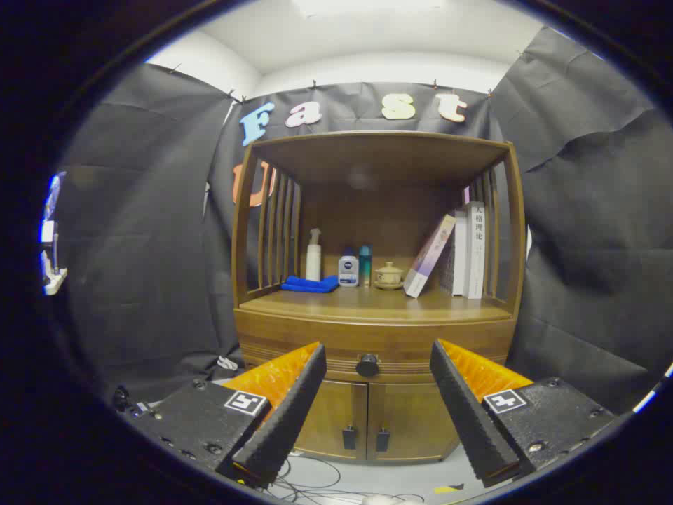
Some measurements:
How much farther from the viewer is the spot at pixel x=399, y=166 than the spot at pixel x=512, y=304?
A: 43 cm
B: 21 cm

B: 21 cm

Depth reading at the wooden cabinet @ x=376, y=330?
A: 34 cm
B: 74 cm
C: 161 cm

A: 34 cm

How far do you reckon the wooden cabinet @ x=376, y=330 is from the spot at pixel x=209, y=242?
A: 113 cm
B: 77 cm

A: 113 cm

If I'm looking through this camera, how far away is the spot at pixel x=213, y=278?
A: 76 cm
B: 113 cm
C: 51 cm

B: 113 cm

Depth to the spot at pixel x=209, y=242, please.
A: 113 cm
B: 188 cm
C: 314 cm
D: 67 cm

A: 113 cm

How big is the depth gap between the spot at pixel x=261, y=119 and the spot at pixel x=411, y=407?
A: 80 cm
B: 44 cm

A: 80 cm

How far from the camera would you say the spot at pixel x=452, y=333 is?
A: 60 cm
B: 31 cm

B: 31 cm

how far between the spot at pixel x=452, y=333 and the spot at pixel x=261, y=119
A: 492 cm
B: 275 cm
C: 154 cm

C: 154 cm

